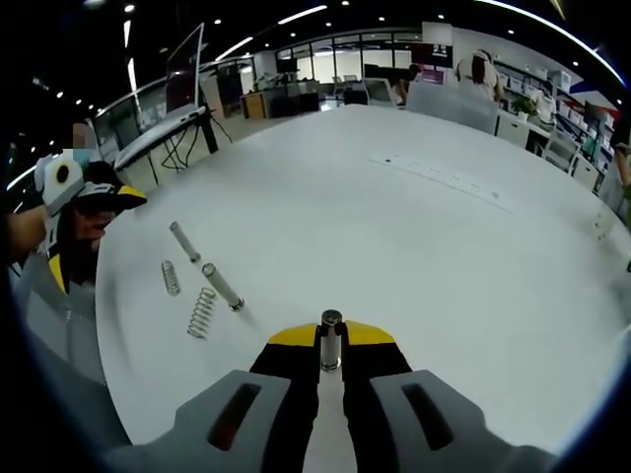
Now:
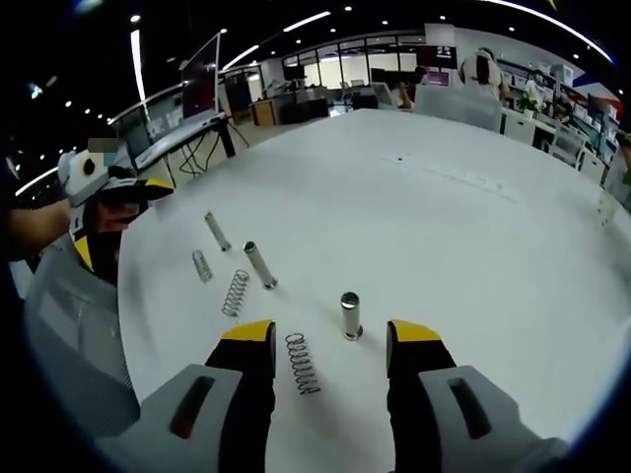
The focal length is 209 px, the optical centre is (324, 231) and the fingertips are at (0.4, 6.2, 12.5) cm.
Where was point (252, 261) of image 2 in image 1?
[213, 283]
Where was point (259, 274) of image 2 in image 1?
[223, 295]
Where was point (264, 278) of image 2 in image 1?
[229, 299]
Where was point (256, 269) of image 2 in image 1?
[219, 290]
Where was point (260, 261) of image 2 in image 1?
[222, 283]
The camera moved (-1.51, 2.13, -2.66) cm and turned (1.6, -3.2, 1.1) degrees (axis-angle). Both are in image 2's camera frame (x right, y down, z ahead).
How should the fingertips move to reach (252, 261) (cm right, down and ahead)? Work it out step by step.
Same point in image 1: (213, 283)
Lens distortion: too large to triangulate
Depth ≈ 18.2 cm
Right of the camera ≈ -6.5 cm
Down from the camera ≈ 2.7 cm
Offset = (right, down, depth) - fingertips = (-6.5, 2.7, 18.2) - (0.4, 6.2, 12.5) = (-6.9, -3.5, 5.7) cm
Between the fingers? no
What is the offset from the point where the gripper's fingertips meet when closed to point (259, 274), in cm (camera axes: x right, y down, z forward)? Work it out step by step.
Same point in image 1: (223, 295)
Lens distortion: too large to triangulate
Depth ≈ 19.5 cm
Right of the camera ≈ -6.3 cm
Down from the camera ≈ 4.2 cm
Offset = (right, down, depth) - fingertips = (-6.3, 4.2, 19.5) - (0.4, 6.2, 12.5) = (-6.7, -2.0, 7.0) cm
Between the fingers? no
